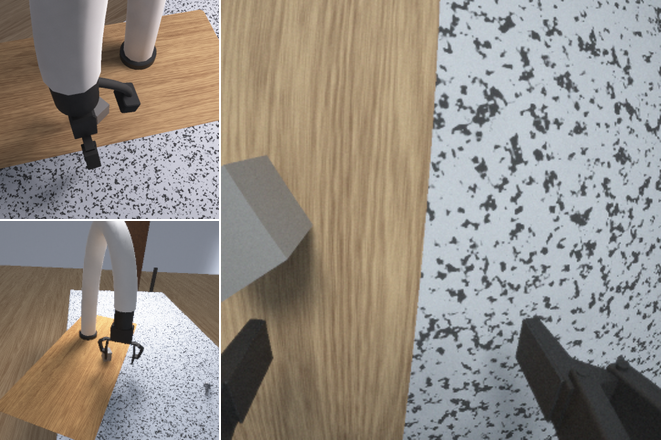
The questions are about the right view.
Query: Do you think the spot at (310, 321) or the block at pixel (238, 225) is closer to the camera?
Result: block at pixel (238, 225)
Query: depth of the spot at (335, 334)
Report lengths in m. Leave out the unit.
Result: 0.159
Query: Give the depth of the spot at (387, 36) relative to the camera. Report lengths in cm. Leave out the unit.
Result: 12.9
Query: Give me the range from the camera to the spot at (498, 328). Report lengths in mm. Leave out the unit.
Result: 173
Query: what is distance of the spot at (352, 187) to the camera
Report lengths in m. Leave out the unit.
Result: 0.143
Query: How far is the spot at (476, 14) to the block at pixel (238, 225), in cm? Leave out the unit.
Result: 12.8
